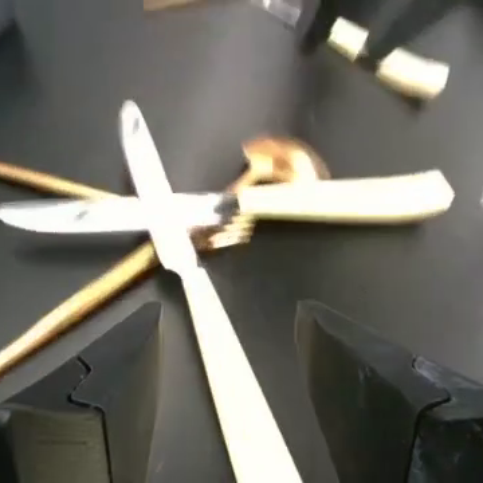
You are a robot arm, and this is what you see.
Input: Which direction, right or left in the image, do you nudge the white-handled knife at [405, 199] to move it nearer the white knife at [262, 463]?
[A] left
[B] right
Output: A
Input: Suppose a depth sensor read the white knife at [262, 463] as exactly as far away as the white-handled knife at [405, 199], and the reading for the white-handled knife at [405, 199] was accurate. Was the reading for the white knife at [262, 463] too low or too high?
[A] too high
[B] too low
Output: A
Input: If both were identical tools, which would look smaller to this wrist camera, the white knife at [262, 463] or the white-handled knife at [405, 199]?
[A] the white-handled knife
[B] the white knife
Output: A
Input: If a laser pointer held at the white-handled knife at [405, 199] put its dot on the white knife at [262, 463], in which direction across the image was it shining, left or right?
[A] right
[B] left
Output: B
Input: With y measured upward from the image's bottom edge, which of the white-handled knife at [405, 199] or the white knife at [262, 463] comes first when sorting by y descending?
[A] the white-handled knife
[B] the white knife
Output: A
